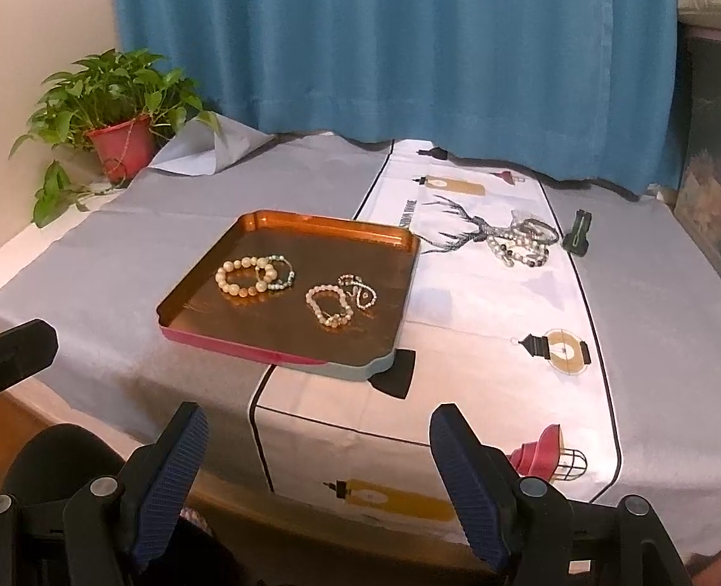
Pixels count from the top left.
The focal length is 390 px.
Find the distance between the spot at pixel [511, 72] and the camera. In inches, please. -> approx. 24.5 inches
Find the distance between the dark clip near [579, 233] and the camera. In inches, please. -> approx. 19.1 inches
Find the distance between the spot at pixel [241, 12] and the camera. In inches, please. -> approx. 26.6 inches
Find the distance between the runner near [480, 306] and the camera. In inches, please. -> approx. 16.4 inches
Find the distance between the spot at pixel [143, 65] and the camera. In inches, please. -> approx. 23.3 inches
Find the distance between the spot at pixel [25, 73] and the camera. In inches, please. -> approx. 18.9 inches
